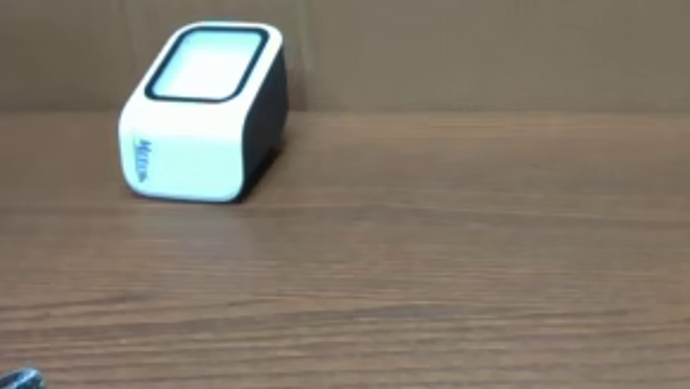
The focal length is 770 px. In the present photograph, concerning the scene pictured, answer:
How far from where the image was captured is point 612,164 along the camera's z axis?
1.751 ft

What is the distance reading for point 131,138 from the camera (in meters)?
0.525

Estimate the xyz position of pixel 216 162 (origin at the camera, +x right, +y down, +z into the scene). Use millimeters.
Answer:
(-82, -22, 515)

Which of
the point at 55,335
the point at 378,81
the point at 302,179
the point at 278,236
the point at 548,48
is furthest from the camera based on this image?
the point at 378,81

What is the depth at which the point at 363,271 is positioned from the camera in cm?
44.8

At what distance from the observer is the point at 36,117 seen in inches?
27.59

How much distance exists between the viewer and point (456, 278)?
1.416ft

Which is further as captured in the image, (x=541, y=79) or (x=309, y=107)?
(x=309, y=107)

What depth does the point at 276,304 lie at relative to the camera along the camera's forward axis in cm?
42.9

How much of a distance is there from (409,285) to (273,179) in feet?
0.535

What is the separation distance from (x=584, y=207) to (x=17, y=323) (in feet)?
1.104

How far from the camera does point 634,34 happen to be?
580 mm

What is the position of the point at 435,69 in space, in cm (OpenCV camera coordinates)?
(7.6, -10.3, 62.7)

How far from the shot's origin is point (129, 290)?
17.87 inches

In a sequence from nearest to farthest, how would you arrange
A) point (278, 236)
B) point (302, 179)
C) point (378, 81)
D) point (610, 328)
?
point (610, 328) → point (278, 236) → point (302, 179) → point (378, 81)

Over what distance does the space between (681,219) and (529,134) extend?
15.5cm

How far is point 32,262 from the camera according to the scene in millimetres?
489

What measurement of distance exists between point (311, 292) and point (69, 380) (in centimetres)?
12.6

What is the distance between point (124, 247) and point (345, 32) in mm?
252

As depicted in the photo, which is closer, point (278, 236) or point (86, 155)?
point (278, 236)

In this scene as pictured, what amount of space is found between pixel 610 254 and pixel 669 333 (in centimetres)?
7.3

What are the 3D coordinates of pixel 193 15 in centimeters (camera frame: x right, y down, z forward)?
(-12.4, -15.0, 64.6)

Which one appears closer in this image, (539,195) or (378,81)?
(539,195)
